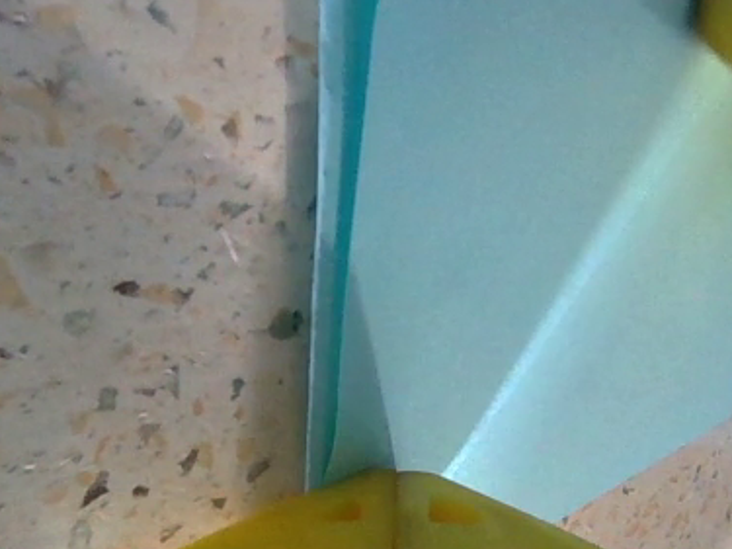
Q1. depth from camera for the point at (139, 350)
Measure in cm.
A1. Approximately 7 centimetres

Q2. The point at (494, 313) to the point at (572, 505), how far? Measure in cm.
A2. Approximately 5 centimetres

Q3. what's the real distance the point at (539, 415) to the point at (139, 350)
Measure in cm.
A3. Approximately 6 centimetres

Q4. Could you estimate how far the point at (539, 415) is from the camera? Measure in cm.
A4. Approximately 11 centimetres

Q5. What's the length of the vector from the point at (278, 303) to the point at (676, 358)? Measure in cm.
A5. Approximately 8 centimetres

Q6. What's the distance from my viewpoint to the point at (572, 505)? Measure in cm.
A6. Approximately 12 centimetres

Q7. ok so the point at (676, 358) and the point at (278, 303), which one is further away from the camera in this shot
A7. The point at (676, 358)

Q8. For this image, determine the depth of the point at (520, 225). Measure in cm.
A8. Approximately 9 centimetres

